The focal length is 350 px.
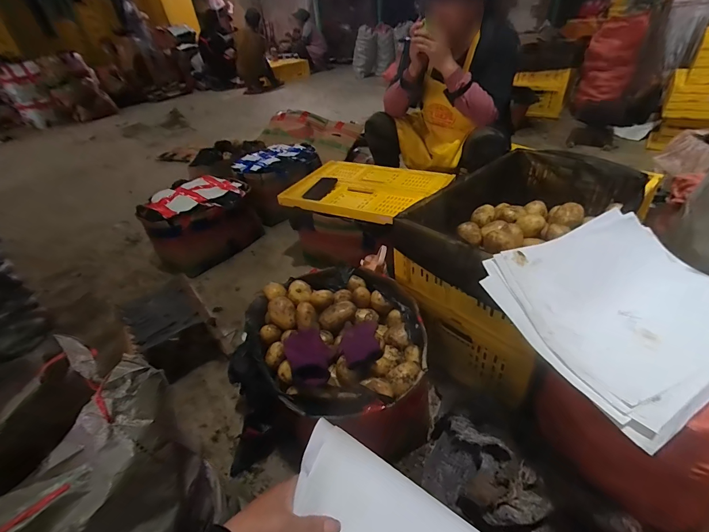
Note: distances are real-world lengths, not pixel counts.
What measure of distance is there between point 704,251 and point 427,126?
1.093m

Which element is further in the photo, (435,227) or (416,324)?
(435,227)

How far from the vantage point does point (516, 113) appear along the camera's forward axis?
2.472m

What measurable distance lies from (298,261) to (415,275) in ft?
2.313

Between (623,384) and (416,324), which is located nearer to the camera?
(623,384)

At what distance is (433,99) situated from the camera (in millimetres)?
1450

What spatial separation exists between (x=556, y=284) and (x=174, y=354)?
3.805 ft

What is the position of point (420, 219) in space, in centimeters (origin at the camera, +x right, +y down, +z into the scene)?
(17.3, -12.2, 89.9)

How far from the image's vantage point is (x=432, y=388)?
0.958 meters

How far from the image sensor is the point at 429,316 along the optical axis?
94.0cm

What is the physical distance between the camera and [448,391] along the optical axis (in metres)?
0.831

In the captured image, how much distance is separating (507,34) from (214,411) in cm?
167.8

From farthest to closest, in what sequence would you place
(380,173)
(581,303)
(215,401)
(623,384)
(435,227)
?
(380,173), (215,401), (435,227), (581,303), (623,384)

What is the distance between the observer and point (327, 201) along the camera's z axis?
4.387 ft

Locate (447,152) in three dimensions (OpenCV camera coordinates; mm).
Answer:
(390, -477, 1449)

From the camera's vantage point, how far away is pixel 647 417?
43.4 centimetres

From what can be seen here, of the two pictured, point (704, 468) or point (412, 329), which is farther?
point (412, 329)

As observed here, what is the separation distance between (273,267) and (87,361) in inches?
45.91

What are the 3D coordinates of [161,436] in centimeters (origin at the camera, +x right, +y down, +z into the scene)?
(-20.9, 18.5, 37.5)

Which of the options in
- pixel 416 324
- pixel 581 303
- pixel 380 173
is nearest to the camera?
pixel 581 303

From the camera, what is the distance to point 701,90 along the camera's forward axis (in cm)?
191.2

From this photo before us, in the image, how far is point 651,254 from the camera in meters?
0.708

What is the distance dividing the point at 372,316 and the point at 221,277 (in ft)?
3.068
